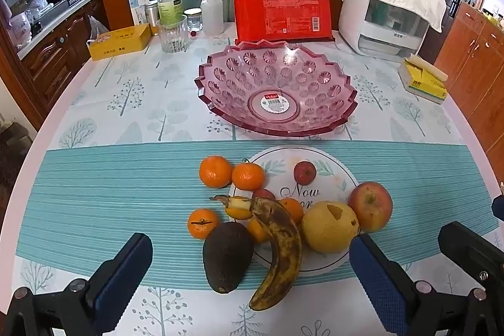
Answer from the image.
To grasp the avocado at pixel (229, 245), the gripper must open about 5 centimeters.
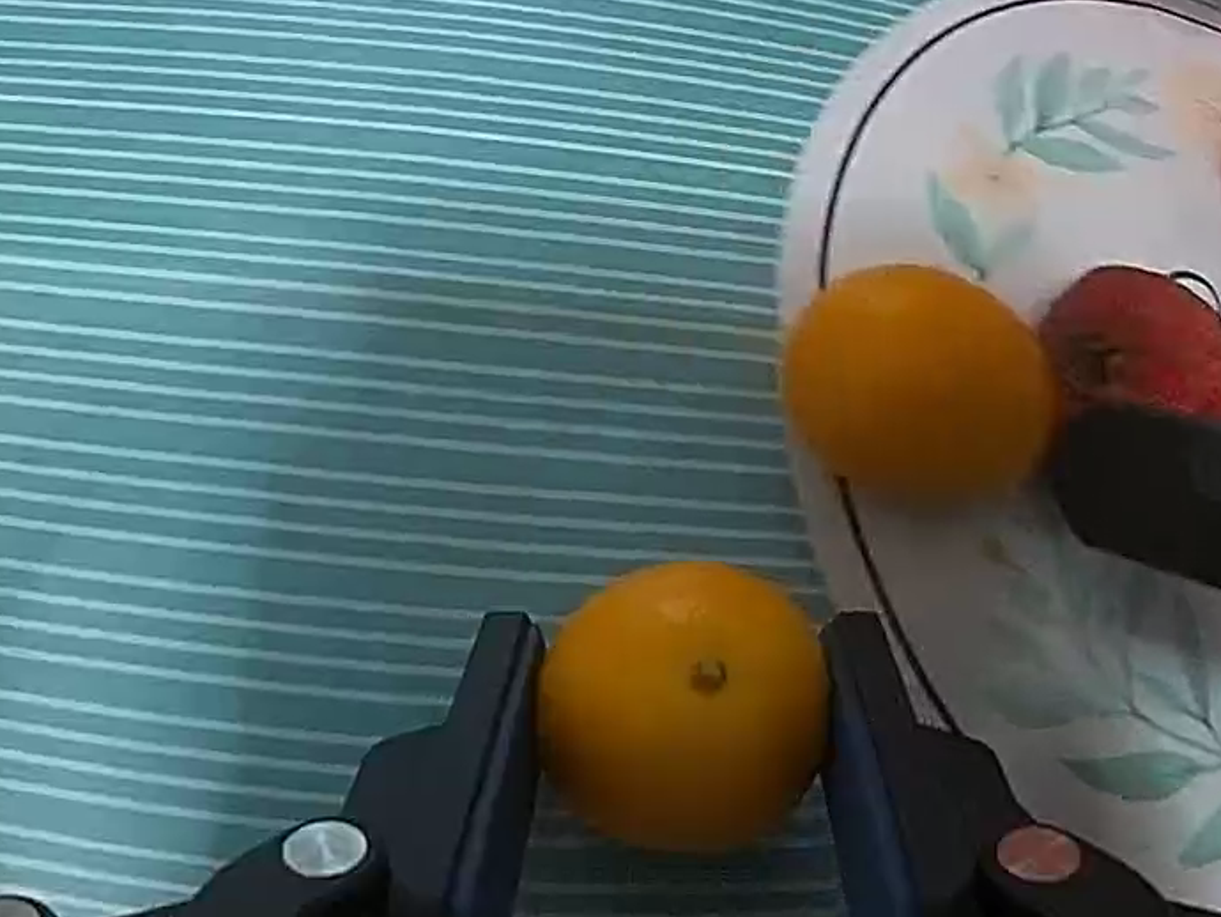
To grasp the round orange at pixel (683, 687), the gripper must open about 3 centimeters.
